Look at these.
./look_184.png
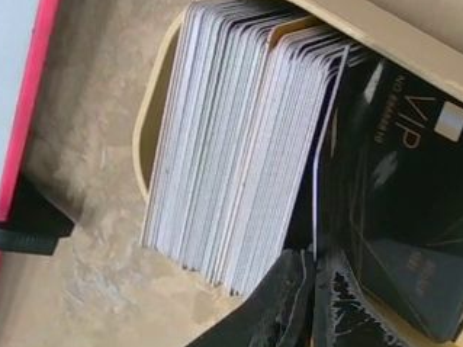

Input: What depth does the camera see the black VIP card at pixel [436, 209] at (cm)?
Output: About 19.2cm.
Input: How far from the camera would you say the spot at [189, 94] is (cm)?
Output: About 18.3cm.
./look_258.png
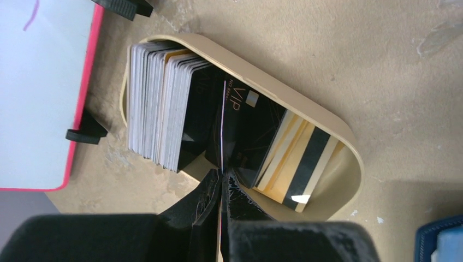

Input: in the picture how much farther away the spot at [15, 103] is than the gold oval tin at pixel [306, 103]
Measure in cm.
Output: About 4.6cm.
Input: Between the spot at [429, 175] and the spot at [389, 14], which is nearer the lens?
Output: The spot at [389, 14].
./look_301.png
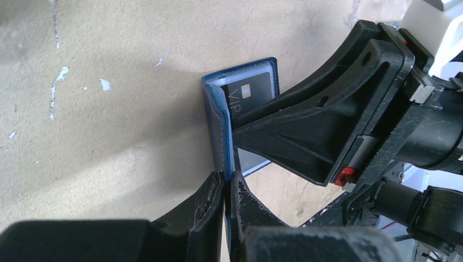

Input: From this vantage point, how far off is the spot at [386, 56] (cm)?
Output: About 11.7cm.
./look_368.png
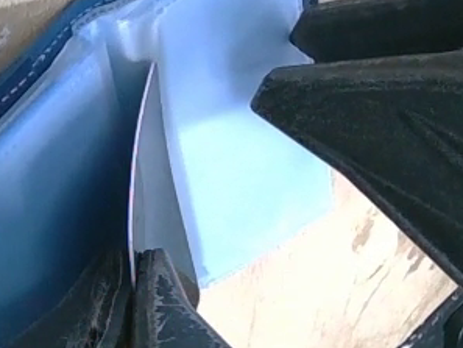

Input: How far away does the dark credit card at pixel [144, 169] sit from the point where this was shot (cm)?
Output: About 15.7cm.
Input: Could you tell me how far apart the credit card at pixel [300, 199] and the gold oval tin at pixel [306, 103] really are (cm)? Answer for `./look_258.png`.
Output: About 8.7cm.
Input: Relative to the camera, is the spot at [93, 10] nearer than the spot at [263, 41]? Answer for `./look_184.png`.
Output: No.
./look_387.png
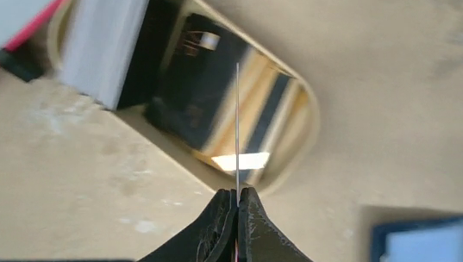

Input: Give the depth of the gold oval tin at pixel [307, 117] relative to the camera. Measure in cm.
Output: About 28.4cm.
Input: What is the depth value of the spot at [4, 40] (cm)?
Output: About 27.7cm.
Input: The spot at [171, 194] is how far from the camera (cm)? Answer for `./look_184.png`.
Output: About 20.0cm.
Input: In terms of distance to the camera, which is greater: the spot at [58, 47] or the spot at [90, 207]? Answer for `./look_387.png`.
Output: The spot at [90, 207].
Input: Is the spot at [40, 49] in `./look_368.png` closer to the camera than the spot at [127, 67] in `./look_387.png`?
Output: Yes.
